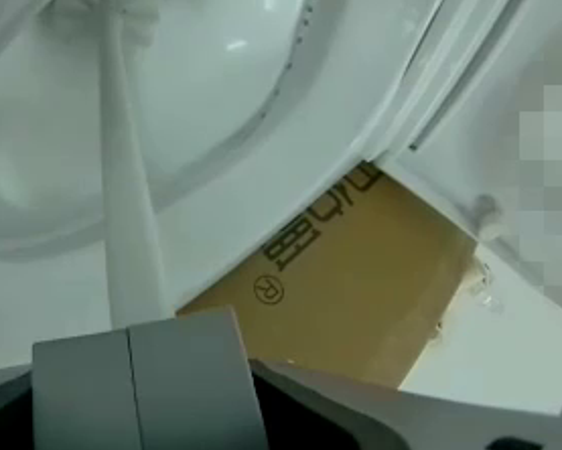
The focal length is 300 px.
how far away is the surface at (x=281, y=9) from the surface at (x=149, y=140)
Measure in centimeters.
roughly 20.6 centimeters

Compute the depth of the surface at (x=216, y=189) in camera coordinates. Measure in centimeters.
It's 29.6 centimeters away.

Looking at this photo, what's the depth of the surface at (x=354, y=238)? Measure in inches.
It's 17.0 inches away.

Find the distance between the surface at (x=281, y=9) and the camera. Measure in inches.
Around 11.9 inches.

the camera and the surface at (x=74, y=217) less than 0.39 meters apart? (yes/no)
Yes.

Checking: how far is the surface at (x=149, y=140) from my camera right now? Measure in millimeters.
That's 292 millimeters.

